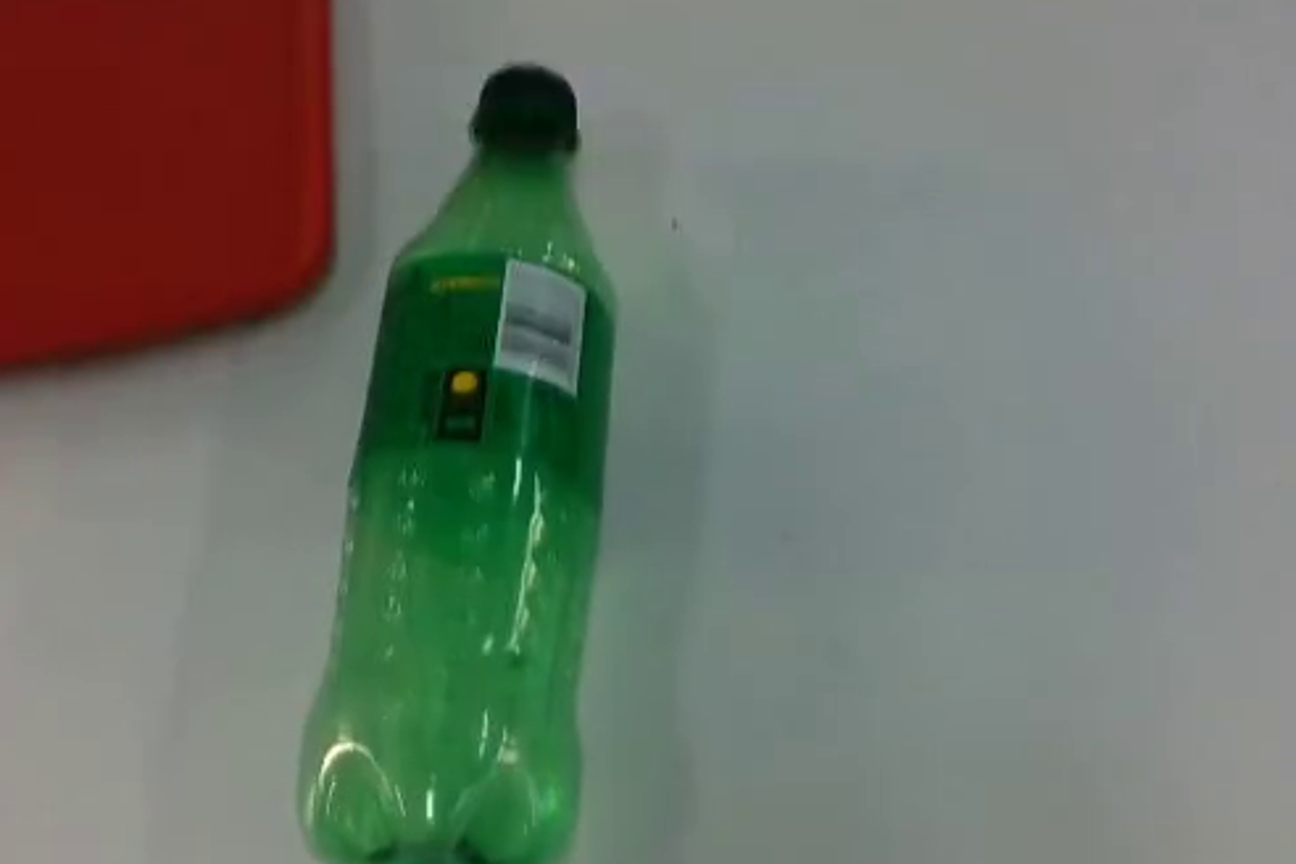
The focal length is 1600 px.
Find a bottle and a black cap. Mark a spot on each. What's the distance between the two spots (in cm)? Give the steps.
Bottle: at (438, 754), depth ≈ 34.7 cm
Black cap: at (528, 109), depth ≈ 45.6 cm
Difference in the image plane ≈ 17.2 cm
Depth difference = 45.6 − 34.7 = 10.9 cm
Straight-line distance = √(difference in the image plane² + depth difference²) = √(17.2² + 10.9²) = 20.4 cm
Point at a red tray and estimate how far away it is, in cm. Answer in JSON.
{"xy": [46, 109], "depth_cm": 50.9}
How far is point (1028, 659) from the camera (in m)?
0.415
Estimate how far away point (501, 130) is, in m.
0.456
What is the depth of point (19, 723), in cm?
40.9
